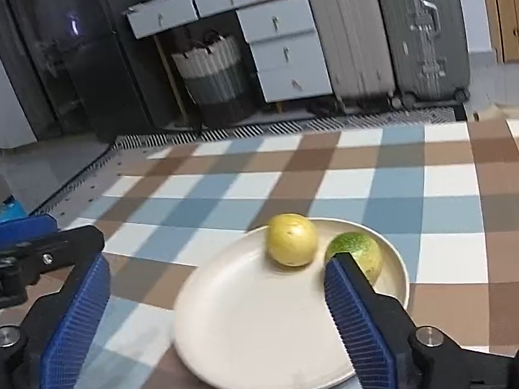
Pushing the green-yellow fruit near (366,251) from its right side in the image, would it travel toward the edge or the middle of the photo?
the middle
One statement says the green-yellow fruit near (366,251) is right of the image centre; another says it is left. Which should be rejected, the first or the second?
the second
